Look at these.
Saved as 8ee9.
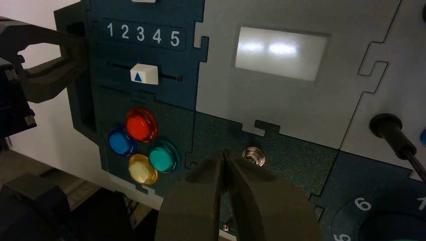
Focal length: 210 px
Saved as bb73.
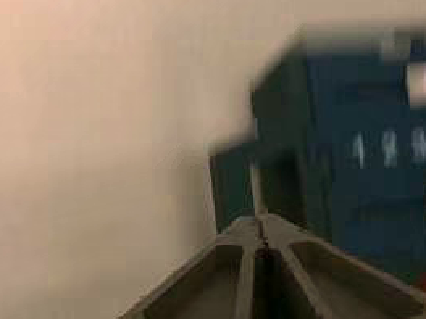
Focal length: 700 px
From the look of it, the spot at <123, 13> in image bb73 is forty centimetres from the camera.
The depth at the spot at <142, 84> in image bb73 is forty centimetres.
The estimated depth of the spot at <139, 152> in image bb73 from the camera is forty centimetres.
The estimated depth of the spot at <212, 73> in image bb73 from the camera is forty centimetres.
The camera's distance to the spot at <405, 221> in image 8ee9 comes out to thirteen centimetres.
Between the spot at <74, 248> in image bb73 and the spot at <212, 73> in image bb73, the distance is thirteen centimetres.
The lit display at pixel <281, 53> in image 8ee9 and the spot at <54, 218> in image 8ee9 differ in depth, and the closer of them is the lit display at pixel <281, 53> in image 8ee9.
